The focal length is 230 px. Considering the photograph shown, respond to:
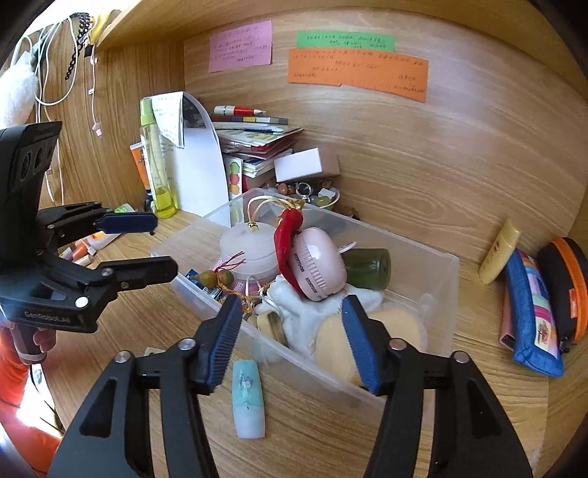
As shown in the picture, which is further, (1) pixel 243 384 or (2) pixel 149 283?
(1) pixel 243 384

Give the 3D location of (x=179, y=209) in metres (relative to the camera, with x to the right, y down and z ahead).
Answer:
(-0.210, -0.067, 0.392)

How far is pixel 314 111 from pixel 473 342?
1.253ft

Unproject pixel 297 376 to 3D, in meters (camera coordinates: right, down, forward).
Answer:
(0.005, 0.089, 0.134)

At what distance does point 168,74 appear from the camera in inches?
12.70

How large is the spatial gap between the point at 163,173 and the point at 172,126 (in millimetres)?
124

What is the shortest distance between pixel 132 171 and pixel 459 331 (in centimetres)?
59.1

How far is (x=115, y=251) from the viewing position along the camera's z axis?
0.29 metres

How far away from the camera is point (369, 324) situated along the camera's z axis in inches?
3.37

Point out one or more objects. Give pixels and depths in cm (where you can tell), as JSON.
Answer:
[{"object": "pale tube", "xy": [248, 399], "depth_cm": 14.5}, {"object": "pink gadget", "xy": [318, 268], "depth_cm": 17.2}, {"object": "clear plastic bin", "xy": [447, 265]}, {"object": "small gourd charm", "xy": [215, 277], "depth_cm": 20.1}, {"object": "blue pencil case", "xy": [533, 313]}, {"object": "eraser", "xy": [272, 325], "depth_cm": 17.2}]

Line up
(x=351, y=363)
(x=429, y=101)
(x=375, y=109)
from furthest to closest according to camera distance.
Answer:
(x=375, y=109) > (x=429, y=101) > (x=351, y=363)

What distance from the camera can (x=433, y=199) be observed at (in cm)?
28.0

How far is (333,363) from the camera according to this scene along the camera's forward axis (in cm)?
13.0

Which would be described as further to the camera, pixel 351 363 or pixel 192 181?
pixel 192 181

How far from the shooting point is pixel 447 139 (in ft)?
0.74

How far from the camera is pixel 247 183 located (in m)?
0.30

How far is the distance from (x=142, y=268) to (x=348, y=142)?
308 millimetres

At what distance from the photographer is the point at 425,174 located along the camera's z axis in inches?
10.64
